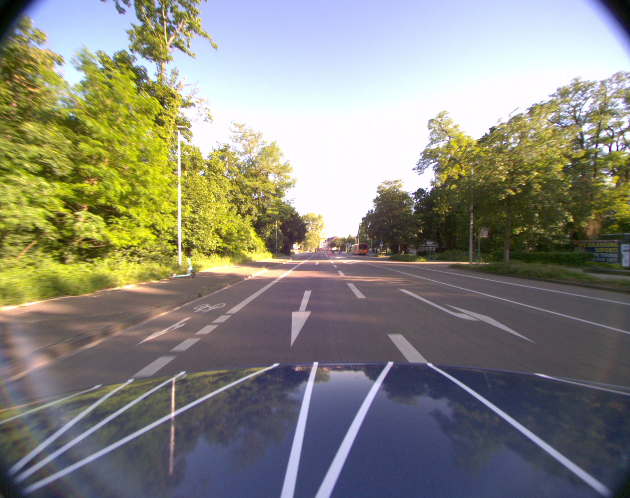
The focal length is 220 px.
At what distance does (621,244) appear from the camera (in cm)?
2041

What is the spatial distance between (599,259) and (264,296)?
111ft

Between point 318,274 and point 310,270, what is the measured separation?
2.86 metres

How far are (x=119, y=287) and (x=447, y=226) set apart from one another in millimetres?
43472

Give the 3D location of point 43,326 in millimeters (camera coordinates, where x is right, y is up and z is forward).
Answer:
(-5819, -1604, 4719)

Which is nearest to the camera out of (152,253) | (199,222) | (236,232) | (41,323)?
(41,323)

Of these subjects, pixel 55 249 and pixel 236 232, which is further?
pixel 236 232

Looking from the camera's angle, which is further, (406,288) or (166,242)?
(166,242)

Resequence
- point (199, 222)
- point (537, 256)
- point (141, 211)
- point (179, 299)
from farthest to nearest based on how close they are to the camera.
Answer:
point (537, 256) → point (199, 222) → point (141, 211) → point (179, 299)

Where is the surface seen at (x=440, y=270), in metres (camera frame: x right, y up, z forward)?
(9.97, -1.54, 17.75)

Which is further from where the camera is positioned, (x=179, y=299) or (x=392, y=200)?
(x=392, y=200)

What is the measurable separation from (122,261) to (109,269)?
2.13 ft

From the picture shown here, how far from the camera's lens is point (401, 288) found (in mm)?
9158

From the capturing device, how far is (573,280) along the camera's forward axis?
37.0ft

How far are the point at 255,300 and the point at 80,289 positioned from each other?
5.65m

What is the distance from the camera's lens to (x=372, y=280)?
11322mm

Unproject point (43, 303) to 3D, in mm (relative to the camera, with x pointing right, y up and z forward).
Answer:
(-7662, -1463, 6209)

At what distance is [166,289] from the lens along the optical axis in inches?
359

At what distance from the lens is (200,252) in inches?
758

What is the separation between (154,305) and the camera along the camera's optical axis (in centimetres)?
665

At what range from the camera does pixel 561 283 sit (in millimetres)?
10949

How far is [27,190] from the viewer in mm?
7578

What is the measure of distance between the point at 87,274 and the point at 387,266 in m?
19.8
